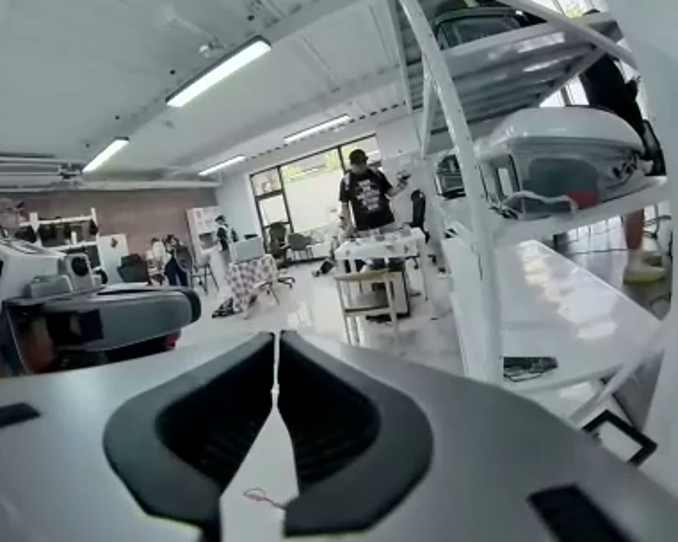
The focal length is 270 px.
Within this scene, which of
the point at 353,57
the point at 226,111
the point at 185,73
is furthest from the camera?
the point at 226,111

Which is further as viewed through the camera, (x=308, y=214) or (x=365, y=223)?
(x=308, y=214)

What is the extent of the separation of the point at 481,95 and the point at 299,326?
256.8 centimetres

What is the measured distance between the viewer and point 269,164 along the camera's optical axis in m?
3.941

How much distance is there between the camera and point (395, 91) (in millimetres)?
3565

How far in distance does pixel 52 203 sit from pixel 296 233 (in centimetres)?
395.2

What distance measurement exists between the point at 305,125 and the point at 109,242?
3.723 meters

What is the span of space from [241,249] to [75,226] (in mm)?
2756

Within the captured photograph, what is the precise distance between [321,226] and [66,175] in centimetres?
414.7

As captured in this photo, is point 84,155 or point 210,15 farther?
point 84,155

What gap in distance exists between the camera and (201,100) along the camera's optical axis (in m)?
2.544

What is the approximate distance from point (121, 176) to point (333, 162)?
3558mm

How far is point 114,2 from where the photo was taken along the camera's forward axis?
80.8cm

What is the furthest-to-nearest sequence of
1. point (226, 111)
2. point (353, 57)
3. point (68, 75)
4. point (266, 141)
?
1. point (266, 141)
2. point (226, 111)
3. point (353, 57)
4. point (68, 75)

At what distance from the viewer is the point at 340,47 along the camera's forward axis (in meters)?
2.316

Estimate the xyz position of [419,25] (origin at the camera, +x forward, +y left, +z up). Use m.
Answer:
(0.433, -0.204, 0.511)

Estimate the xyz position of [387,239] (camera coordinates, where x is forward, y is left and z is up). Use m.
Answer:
(2.503, -0.446, 0.286)

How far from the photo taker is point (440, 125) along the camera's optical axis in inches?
48.26

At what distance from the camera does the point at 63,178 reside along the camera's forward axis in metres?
2.582

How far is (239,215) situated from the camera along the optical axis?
4086 mm

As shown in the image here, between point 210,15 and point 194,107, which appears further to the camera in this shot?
point 194,107

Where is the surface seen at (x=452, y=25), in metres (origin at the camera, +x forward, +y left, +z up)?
(0.553, -0.364, 0.656)

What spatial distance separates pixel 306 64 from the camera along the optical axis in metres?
2.500
